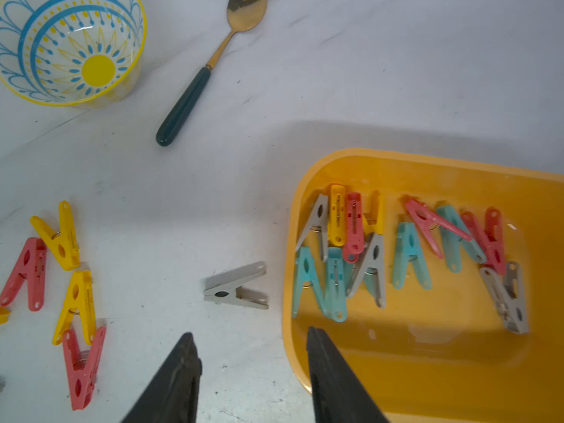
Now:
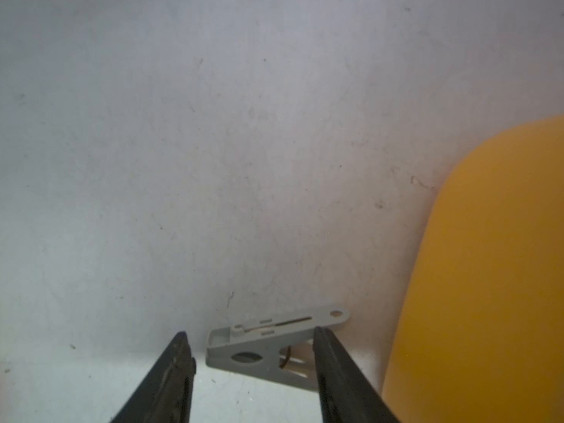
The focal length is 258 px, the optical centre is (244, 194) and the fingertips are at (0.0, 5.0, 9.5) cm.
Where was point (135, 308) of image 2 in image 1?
[170, 282]
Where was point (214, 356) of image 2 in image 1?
[207, 296]
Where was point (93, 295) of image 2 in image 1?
[151, 279]
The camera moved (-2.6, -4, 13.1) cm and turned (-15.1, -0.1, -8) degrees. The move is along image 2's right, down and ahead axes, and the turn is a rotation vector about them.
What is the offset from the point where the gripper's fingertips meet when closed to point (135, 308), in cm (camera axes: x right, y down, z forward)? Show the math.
Same point in image 1: (170, 282)
Lens distortion: small
With the camera's turn undone = (170, 282) rotated by (15.1, 0.1, 8) degrees = (168, 201)
Shift in y = 201 - 308 = -107 px
Pixels from centre = 201 - 194 = 7 px
Depth = (focal length · move down - pixels from centre · move ahead) / shift = (258 · (-4) - 7 · 13.1) / (-107) = (-1032 - 91.7) / (-107) = -1123.7 / (-107) = 10.5 cm
Right of the camera ≈ -4.5 cm
Down from the camera ≈ 4.4 cm
From the fingertips = (right, down, depth) - fingertips = (-4.5, 4.4, 10.5) - (0.0, 5.0, 9.5) = (-4.5, -0.6, 1.0) cm
If I closed now, would that point be between the fingertips? maybe
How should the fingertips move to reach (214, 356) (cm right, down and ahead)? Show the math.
Same point in image 1: (207, 296)
Lens distortion: small
With the camera's turn undone = (207, 296) rotated by (15.1, 0.1, 8) degrees = (201, 218)
Shift in y = 218 - 356 = -138 px
Pixels from centre = 218 - 194 = 24 px
Depth = (focal length · move down - pixels from centre · move ahead) / shift = (258 · (-4) - 24 · 13.1) / (-138) = (-1032 - 314.4) / (-138) = -1346.4 / (-138) = 9.8 cm
Right of the camera ≈ -1.1 cm
Down from the camera ≈ 5.8 cm
From the fingertips = (right, down, depth) - fingertips = (-1.1, 5.8, 9.8) - (0.0, 5.0, 9.5) = (-1.1, 0.8, 0.3) cm
If I closed now, would that point be between the fingertips? yes
